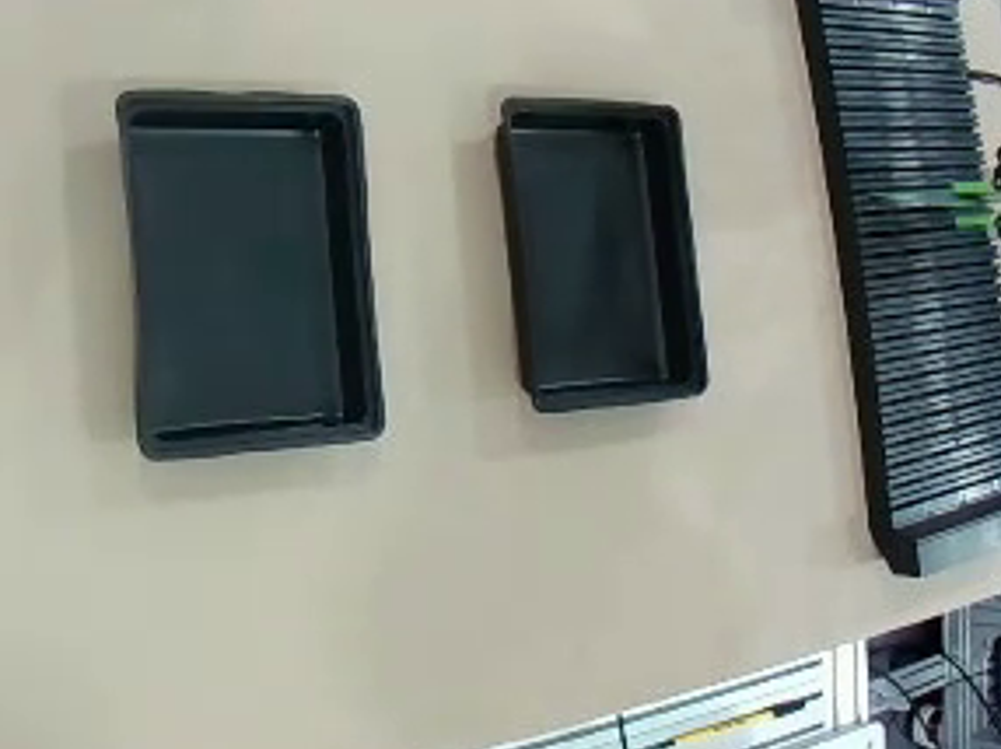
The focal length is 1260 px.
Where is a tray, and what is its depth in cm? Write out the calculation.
Pixel: (243, 183)
Endpoints: (239, 96), (262, 448)
Size in pixels = √((262 - 239)² + (448 - 96)²) = 353 px
Physical size ≈ 19.0 cm
Distance = focal length · physical size / size in pixels = 1260 · 19.0 / 353 = 67.8 cm
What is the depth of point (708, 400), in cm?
83.3
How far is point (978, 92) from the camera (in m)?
0.96
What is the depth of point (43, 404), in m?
0.64
